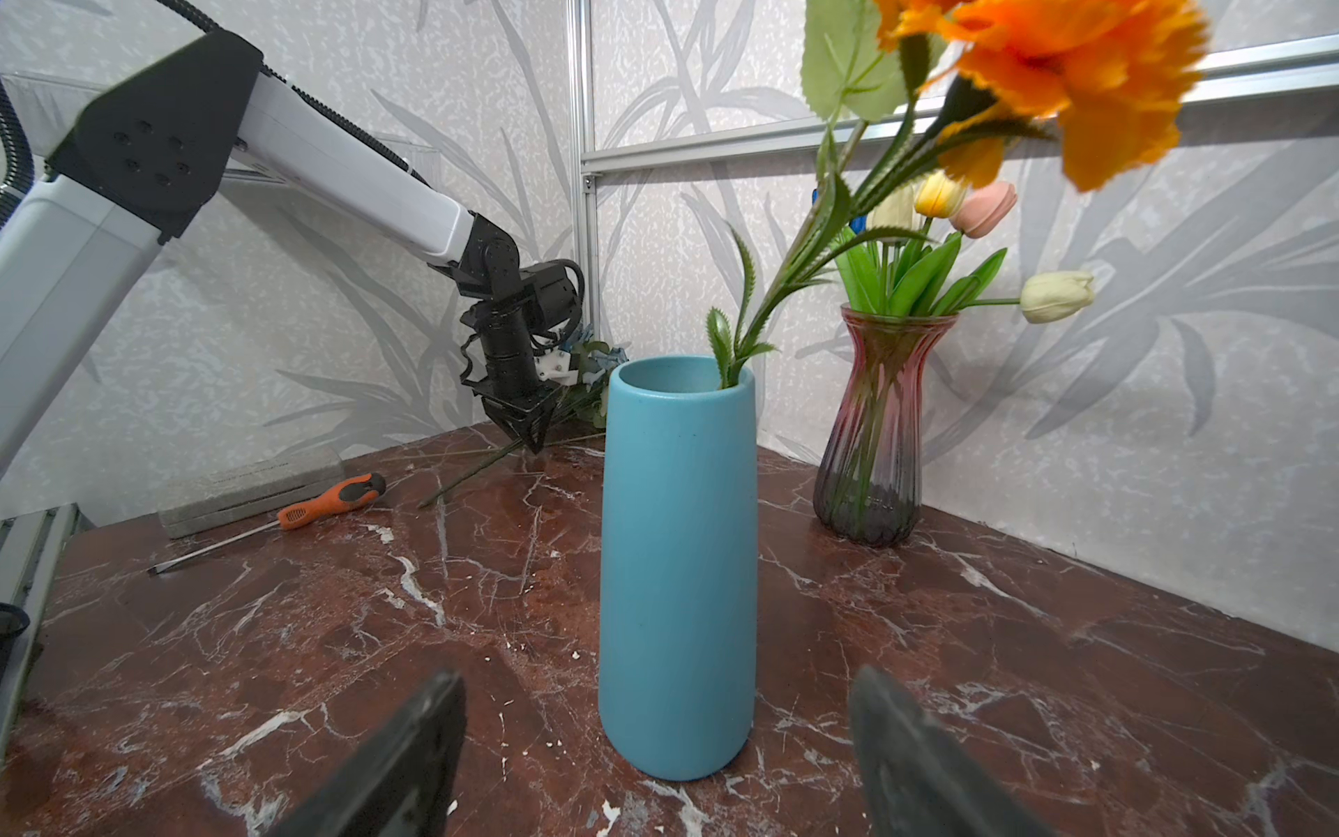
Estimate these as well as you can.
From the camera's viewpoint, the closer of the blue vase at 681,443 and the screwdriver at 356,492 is the blue vase.
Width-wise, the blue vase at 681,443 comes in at 8.3 cm.
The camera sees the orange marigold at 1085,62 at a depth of 9.9 cm.
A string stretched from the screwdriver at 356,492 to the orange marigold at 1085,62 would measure 61.9 cm.
